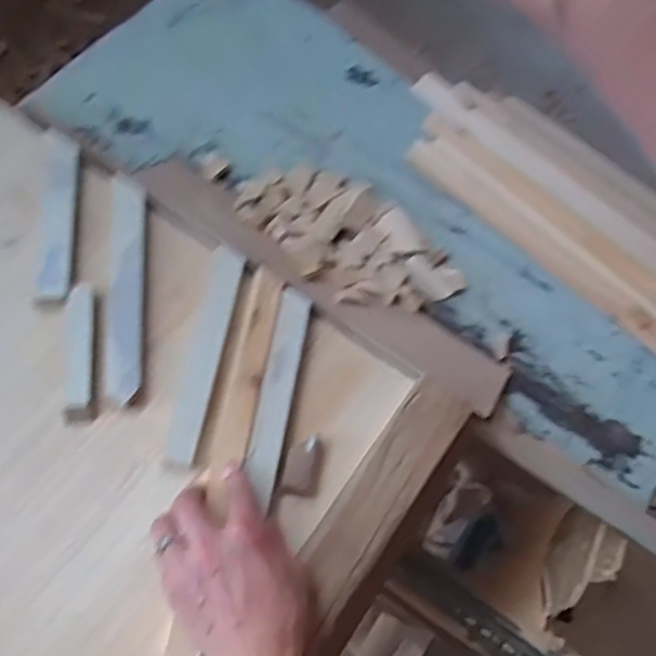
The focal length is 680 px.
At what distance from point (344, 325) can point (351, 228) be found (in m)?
0.136

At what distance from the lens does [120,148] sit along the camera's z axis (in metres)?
0.776

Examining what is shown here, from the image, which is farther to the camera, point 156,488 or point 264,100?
point 264,100

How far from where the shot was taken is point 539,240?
0.752 meters

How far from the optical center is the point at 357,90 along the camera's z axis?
33.57 inches

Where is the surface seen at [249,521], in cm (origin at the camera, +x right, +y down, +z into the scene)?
(-5.7, 14.0, 49.5)

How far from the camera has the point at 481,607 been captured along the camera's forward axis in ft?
2.298

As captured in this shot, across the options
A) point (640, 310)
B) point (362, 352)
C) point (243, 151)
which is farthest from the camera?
point (243, 151)

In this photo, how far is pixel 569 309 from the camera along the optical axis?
73.5cm

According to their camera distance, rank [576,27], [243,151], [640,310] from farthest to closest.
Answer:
[243,151] > [640,310] > [576,27]

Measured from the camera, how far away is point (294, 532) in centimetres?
57.8

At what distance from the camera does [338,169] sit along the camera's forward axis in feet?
2.602

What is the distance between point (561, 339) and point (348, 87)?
1.335 feet

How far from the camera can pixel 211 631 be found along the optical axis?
46.5 cm

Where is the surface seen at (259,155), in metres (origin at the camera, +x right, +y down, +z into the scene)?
(-0.081, -0.202, 0.799)

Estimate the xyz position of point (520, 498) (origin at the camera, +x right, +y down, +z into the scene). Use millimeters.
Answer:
(227, 201, 805)

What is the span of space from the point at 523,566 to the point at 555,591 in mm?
89

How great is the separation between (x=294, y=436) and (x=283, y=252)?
204 millimetres

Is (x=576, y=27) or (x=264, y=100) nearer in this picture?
(x=576, y=27)

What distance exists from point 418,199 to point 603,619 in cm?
92.5

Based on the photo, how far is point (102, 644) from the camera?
0.524m

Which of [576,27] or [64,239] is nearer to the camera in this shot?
[576,27]

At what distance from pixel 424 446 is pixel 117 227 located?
1.182ft
